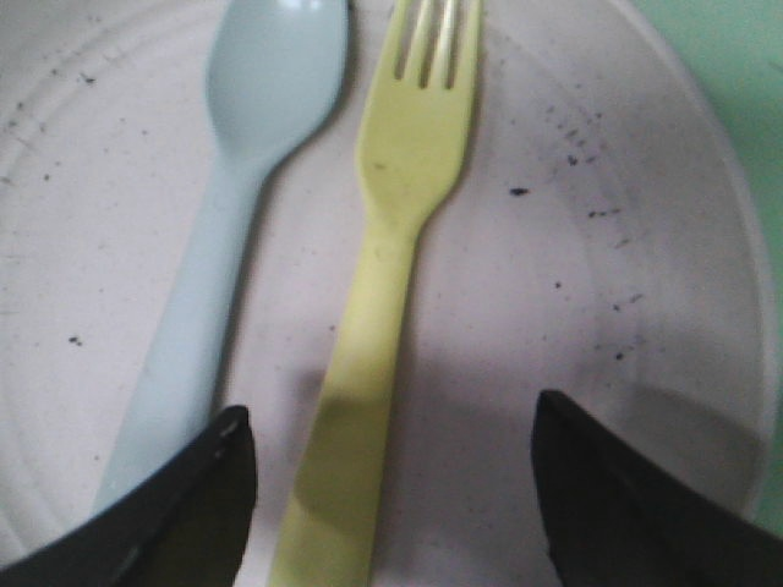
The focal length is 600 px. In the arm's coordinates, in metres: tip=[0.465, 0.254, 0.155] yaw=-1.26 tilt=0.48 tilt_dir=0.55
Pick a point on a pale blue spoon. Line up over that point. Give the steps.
Pale blue spoon: pixel (278, 54)
Where the gripper would land: (414, 428)
Gap right in the image ≈ -0.028 m
Gap up in the image ≈ 0.086 m
Image right, in the arm's axes = (cos(yaw), sin(yaw)) = (cos(-1.26), sin(-1.26)) = (0.306, -0.952)
Image up, in the arm's axes = (-sin(yaw), cos(yaw)) = (0.952, 0.306)
Move = gap right · image right + gap up · image up = -0.028 · (0.306, -0.952) + 0.086 · (0.952, 0.306) = (0.073, 0.053) m
New position = tip + move = (0.465, 0.254) + (0.073, 0.053) = (0.538, 0.307) m
Length of the move = √(0.073² + 0.053²) = 0.090 m
Lined up before moving (within 0.02 m)? 0.090 ≥ 0.02, so no
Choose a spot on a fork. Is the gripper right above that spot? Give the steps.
Fork: pixel (414, 131)
Where the gripper would land: (414, 428)
Gap right in the image ≈ 0.003 m
Gap up in the image ≈ 0.067 m
Image right, in the arm's axes = (cos(yaw), sin(yaw)) = (cos(-1.26), sin(-1.26)) = (0.306, -0.952)
Image up, in the arm's axes = (-sin(yaw), cos(yaw)) = (0.952, 0.306)
Move = gap right · image right + gap up · image up = 0.003 · (0.306, -0.952) + 0.067 · (0.952, 0.306) = (0.065, 0.018) m
New position = tip + move = (0.465, 0.254) + (0.065, 0.018) = (0.530, 0.272) m
Length of the move = √(0.065² + 0.018²) = 0.067 m
Lined up (within 0.02 m)? 0.067 ≥ 0.02, so no
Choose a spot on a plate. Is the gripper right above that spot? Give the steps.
Plate: pixel (591, 268)
Where the gripper would land: (414, 428)
Gap right in the image ≈ 0.042 m
Gap up in the image ≈ 0.036 m
Image right, in the arm's axes = (cos(yaw), sin(yaw)) = (cos(-1.26), sin(-1.26)) = (0.306, -0.952)
Image up, in the arm's axes = (-sin(yaw), cos(yaw)) = (0.952, 0.306)
Move = gap right · image right + gap up · image up = 0.042 · (0.306, -0.952) + 0.036 · (0.952, 0.306) = (0.047, -0.029) m
New position = tip + move = (0.465, 0.254) + (0.047, -0.029) = (0.512, 0.225) m
Length of the move = √(0.047² + (-0.029)²) = 0.055 m
Lined up (within 0.02 m)? 0.055 ≥ 0.02, so no
